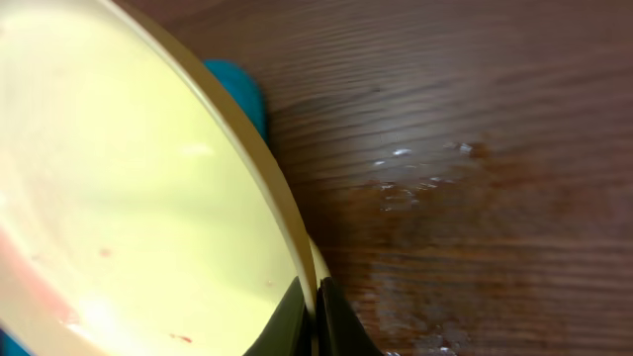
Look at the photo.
- Is the surface at (432, 300) nearer the camera than the surface at (212, 30), or is it the reverse?
- the surface at (432, 300)
- Is the surface at (447, 265) nearer the camera than the surface at (145, 96), or is it the reverse?
- the surface at (145, 96)
- Is the surface at (118, 245) nearer the camera than the surface at (386, 177), or is it the reverse?
- the surface at (118, 245)
- Estimate depth: the surface at (595, 312). Use cm.
- 21.2 centimetres
- Judging from the image, how far is the surface at (432, 300) from the surface at (145, 96) (cm)?
- 23.0 centimetres
- The surface at (212, 30) and the surface at (386, 177): distance (cm)?
- 19.7 centimetres
